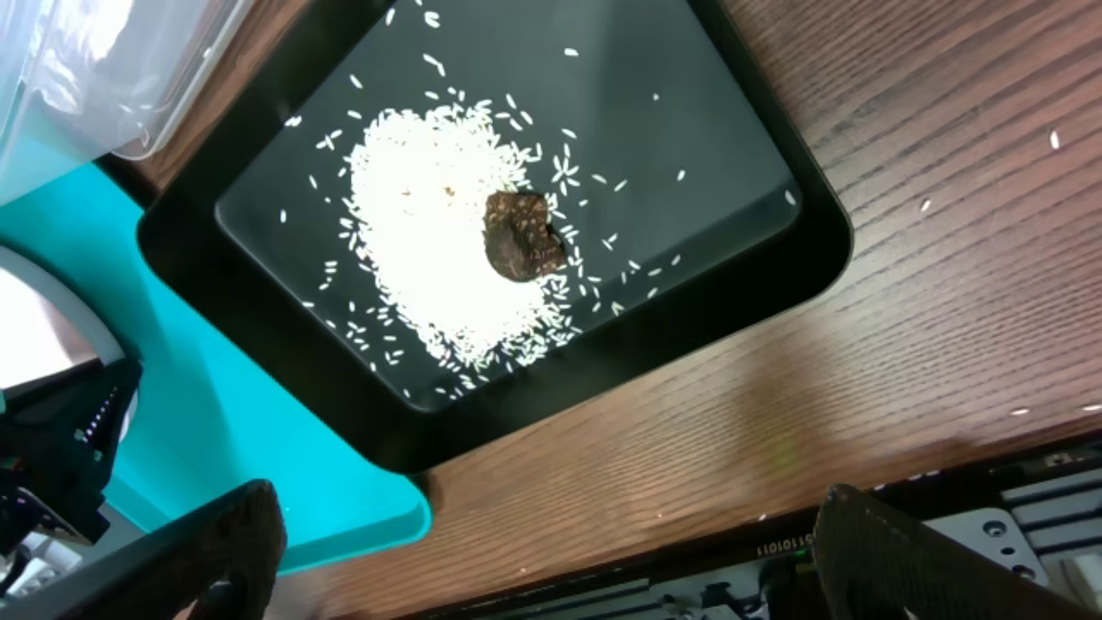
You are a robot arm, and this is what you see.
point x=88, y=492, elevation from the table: 9.3 cm
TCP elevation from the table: 17.4 cm
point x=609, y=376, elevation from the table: 2.7 cm
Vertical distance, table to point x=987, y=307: 0.0 cm
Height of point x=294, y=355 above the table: 2.4 cm
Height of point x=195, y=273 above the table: 3.0 cm
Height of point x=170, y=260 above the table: 3.6 cm
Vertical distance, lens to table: 23.1 cm
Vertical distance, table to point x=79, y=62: 2.4 cm
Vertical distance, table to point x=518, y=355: 0.0 cm
